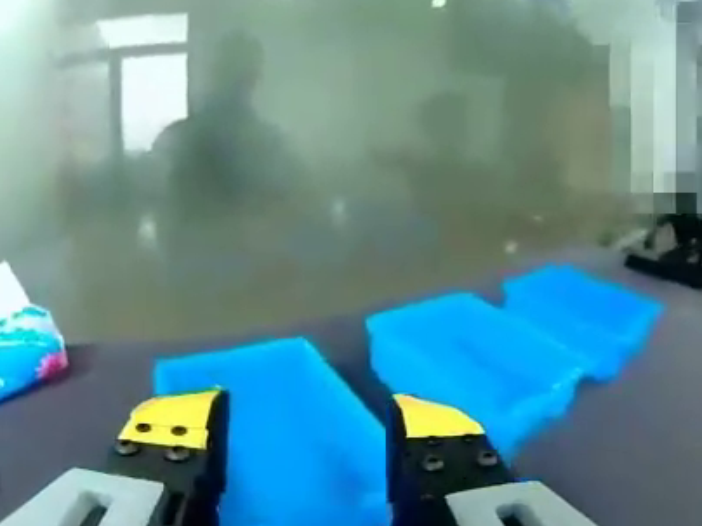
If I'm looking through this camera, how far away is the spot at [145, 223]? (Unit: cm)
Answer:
33.6 centimeters
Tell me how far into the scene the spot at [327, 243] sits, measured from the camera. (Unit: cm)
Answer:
43.9 centimeters
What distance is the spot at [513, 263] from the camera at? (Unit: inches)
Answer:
23.9 inches
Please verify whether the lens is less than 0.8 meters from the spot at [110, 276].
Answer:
Yes
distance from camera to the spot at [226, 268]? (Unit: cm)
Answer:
39.2 centimeters
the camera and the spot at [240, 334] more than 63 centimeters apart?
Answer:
No
